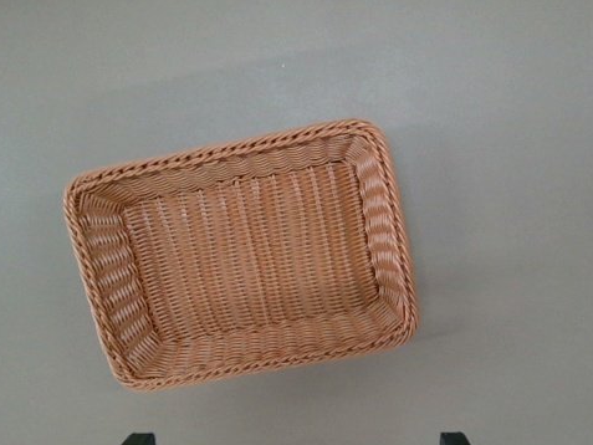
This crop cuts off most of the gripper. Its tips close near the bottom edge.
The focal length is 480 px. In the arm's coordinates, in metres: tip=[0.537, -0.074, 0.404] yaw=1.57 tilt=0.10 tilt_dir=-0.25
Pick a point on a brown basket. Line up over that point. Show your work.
Brown basket: pixel (252, 255)
Spot straight below the gripper: (329, 249)
Offset right in the image: about -0.090 m
Offset up in the image: about -0.005 m
Image right, in the arm's axes = (cos(yaw), sin(yaw)) = (cos(1.57), sin(1.57)) = (0.001, 1.000)
Image up, in the arm's axes = (-sin(yaw), cos(yaw)) = (-1.000, 0.001)
Move = offset right * image right + offset up * image up = -0.090 * (0.001, 1.000) + (-0.005) * (-1.000, 0.001) = (0.005, -0.090) m
Goal = tip + move = (0.537, -0.074) + (0.005, -0.090) = (0.542, -0.164) m
Length of the move = sqrt(0.005^2 + (-0.090)^2) = 0.090 m
Lined up already (within 0.02 m)? 0.090 >= 0.02, so no
